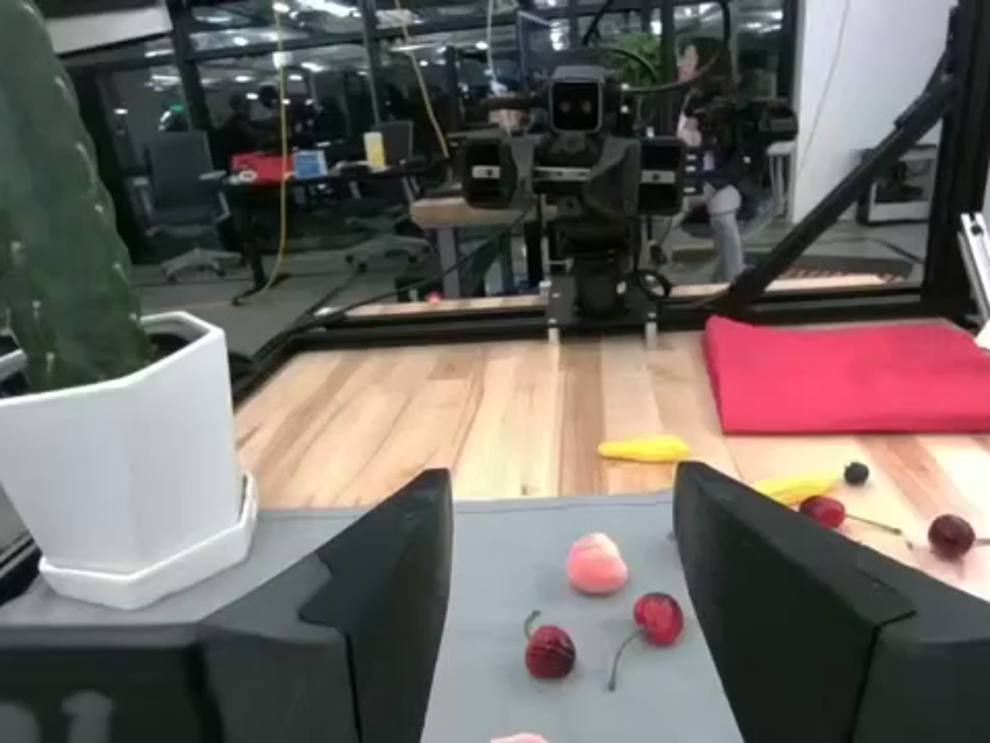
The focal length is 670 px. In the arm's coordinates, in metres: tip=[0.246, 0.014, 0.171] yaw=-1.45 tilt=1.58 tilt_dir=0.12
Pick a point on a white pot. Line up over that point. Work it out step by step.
White pot: pixel (112, 461)
Going straight down, the gripper lands: below the picture
Offset right in the picture ≈ -0.218 m
Offset up in the picture ≈ 0.217 m
Picture right, in the arm's axes = (cos(yaw), sin(yaw)) = (cos(-1.45), sin(-1.45)) = (0.121, -0.993)
Picture up, in the arm's axes = (-sin(yaw), cos(yaw)) = (0.993, 0.121)
Move = offset right × picture right + offset up × picture up = -0.218 × (0.121, -0.993) + 0.217 × (0.993, 0.121) = (0.189, 0.243) m
New position = tip + move = (0.246, 0.014) + (0.189, 0.243) = (0.435, 0.257) m
Distance to move = √(0.189² + 0.243²) = 0.308 m
Lined up to begin with (within 0.02 m)? 0.308 ≥ 0.02, so no
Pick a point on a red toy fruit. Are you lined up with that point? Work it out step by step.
Red toy fruit: pixel (547, 657)
Going straight down, the gripper lands: below the picture
Offset right in the picture ≈ 0.000 m
Offset up in the picture ≈ 0.150 m
Picture right, in the arm's axes = (cos(yaw), sin(yaw)) = (cos(-1.45), sin(-1.45)) = (0.121, -0.993)
Picture up, in the arm's axes = (-sin(yaw), cos(yaw)) = (0.993, 0.121)
Move = offset right × picture right + offset up × picture up = 0.000 × (0.121, -0.993) + 0.150 × (0.993, 0.121) = (0.149, 0.018) m
New position = tip + move = (0.246, 0.014) + (0.149, 0.018) = (0.395, 0.032) m
Distance to move = √(0.149² + 0.018²) = 0.150 m
Lined up (within 0.02 m)? 0.150 ≥ 0.02, so no
